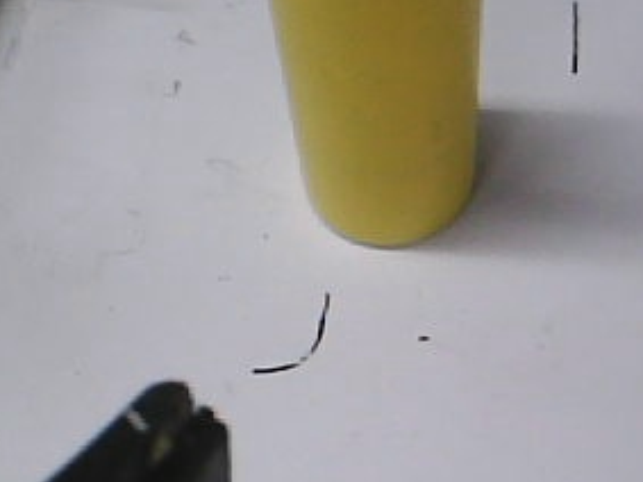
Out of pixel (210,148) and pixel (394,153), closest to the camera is pixel (394,153).
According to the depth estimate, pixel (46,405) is 0.372 m from the camera.
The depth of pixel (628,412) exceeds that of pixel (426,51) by 0.050 m.
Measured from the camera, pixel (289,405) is 0.364 m away.
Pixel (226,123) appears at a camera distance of 0.424 m.
